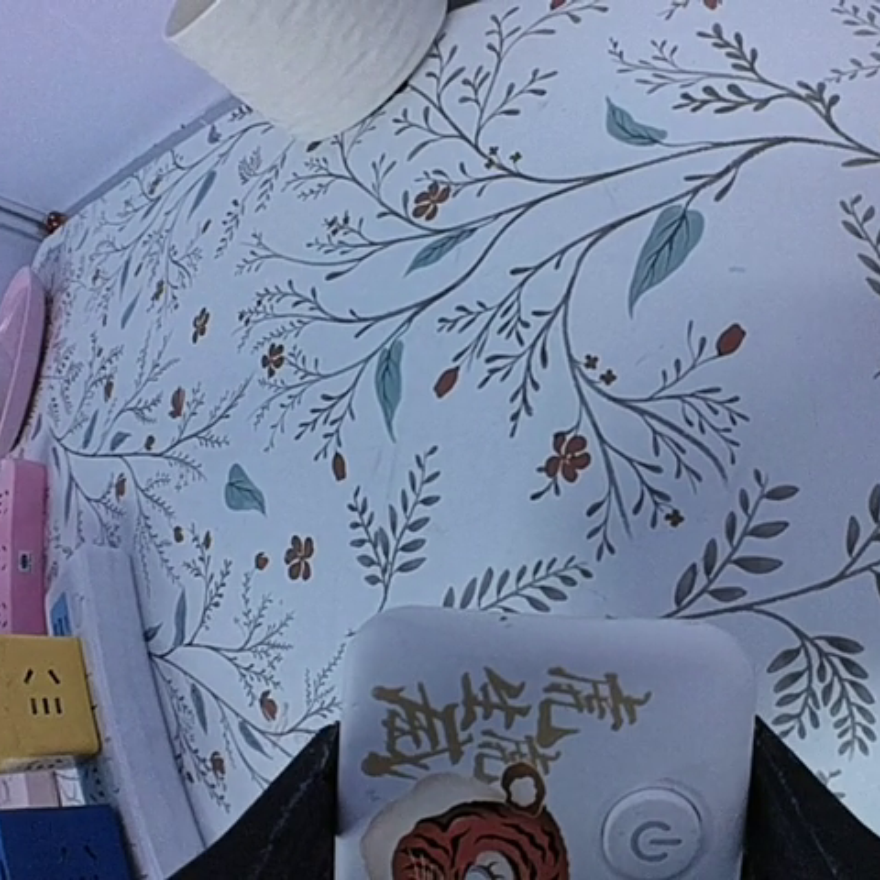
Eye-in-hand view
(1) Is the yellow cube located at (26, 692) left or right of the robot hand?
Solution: Left, judging by the image.
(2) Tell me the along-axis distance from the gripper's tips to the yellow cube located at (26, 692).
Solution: About 7.2 cm along the axis.
